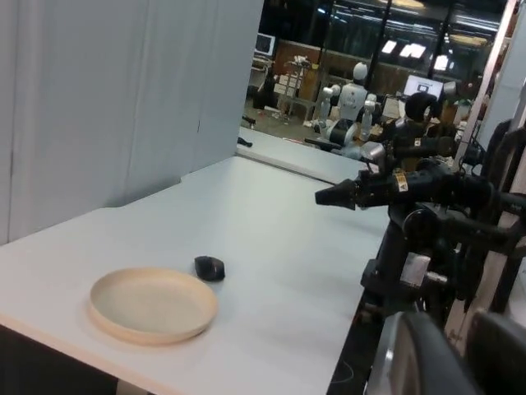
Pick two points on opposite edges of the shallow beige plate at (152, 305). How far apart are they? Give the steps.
Physical span ≈ 20.6 cm
Edges: (88, 306), (218, 306)
Apparent span = 218 - 88 = 130 px
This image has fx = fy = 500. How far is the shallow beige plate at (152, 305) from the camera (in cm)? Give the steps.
Distance = focal length × physical span / apparent span = 500 × 20.6 / 130 = 79.2 cm
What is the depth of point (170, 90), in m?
1.33
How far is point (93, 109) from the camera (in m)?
1.05
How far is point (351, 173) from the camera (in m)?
1.93
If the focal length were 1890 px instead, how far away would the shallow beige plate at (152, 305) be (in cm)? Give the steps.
Distance = focal length × physical span / apparent span = 1890 × 20.6 / 130 = 299.5 cm
